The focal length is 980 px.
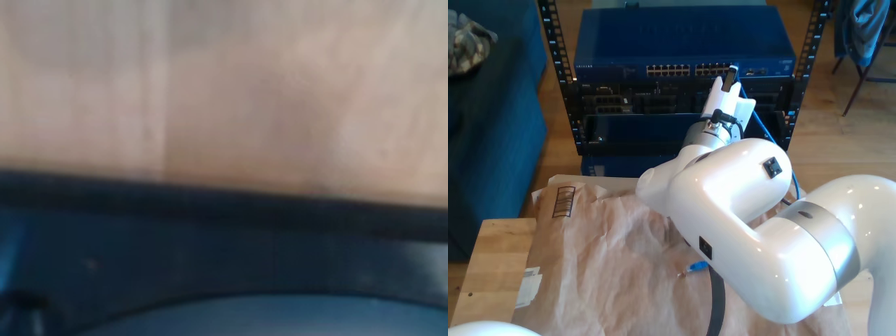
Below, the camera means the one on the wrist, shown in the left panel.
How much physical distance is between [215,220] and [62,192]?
0.85 inches

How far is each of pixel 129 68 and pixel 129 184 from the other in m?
0.021

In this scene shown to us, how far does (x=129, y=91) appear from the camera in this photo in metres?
0.123

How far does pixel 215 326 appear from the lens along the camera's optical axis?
13.2 centimetres

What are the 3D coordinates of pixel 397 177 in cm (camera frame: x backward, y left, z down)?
(-13.2, -2.3, 0.1)

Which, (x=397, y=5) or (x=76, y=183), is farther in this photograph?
(x=76, y=183)

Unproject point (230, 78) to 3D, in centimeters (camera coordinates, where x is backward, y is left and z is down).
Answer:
(-12.1, -0.1, -1.1)

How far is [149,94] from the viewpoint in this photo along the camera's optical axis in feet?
0.405

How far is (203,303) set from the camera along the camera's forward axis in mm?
135

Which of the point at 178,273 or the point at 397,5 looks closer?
the point at 397,5

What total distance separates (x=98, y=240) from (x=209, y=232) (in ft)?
0.052

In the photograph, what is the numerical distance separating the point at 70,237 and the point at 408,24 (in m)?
0.054

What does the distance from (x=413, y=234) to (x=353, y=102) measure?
0.022 m

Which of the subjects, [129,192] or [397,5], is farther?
[129,192]

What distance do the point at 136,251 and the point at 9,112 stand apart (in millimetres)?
27

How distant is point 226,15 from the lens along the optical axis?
0.374 feet

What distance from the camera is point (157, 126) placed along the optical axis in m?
0.127

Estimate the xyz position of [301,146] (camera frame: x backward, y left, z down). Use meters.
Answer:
(-0.129, -0.010, -0.003)

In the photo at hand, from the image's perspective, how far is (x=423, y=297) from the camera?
137mm

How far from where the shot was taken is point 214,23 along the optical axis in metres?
0.115

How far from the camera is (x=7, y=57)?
0.395 feet
